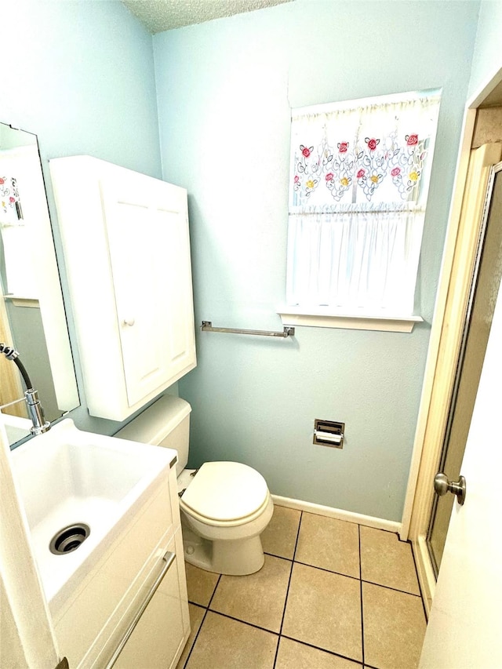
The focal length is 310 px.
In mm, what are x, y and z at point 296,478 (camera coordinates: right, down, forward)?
(270, 844, 1850)

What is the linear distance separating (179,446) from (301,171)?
146 centimetres

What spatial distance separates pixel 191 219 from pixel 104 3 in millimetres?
827

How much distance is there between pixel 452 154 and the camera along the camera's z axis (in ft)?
4.08

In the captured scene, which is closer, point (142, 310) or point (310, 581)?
point (142, 310)

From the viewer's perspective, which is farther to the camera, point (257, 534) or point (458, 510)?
point (257, 534)

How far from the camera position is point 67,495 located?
113 cm

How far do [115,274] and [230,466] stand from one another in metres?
1.11

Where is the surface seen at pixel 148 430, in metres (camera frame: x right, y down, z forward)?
(-0.46, 0.44, 1.42)

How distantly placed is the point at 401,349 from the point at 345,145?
0.94 meters

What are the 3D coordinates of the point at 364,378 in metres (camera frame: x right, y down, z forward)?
(0.57, 0.22, 1.57)

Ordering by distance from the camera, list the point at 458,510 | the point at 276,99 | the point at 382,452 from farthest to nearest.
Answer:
1. the point at 382,452
2. the point at 276,99
3. the point at 458,510

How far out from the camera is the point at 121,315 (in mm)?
1165

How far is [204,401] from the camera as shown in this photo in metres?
1.88

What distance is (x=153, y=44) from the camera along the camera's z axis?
146 centimetres

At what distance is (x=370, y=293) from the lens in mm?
1474

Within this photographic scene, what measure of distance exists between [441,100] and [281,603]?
7.21 feet

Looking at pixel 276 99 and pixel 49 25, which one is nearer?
pixel 49 25

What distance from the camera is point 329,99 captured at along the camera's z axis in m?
1.33

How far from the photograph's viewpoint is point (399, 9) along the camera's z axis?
1.18 meters

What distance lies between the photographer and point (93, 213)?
3.42 ft

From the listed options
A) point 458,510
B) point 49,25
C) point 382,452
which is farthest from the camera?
point 382,452

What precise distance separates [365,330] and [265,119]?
1.07m
